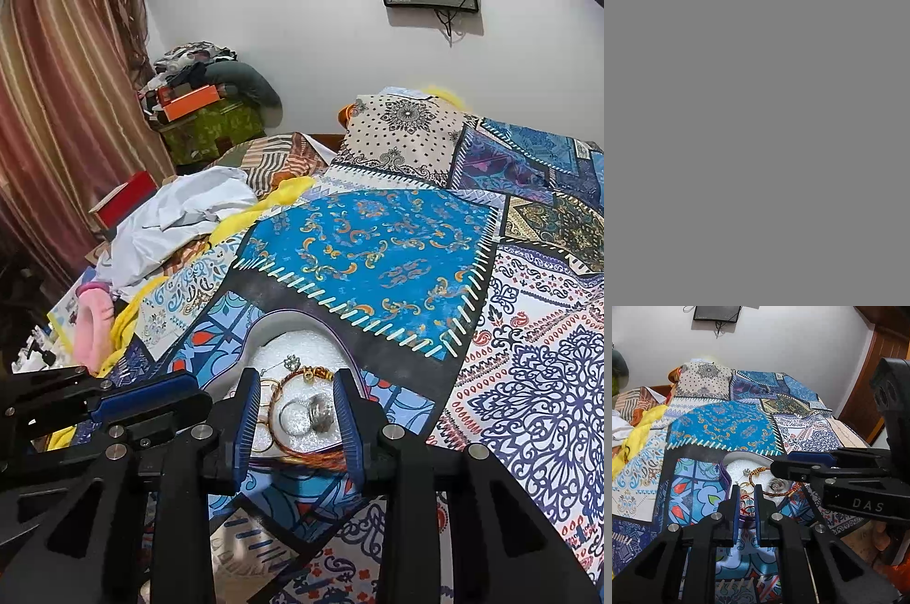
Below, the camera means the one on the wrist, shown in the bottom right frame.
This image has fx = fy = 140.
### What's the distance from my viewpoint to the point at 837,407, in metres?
2.046 metres

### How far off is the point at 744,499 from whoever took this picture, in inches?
6.1 inches

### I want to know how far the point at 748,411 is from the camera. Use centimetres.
36.8 centimetres

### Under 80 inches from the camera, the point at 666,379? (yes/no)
yes

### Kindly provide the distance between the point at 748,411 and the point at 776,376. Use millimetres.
578 millimetres

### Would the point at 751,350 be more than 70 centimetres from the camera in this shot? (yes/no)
yes

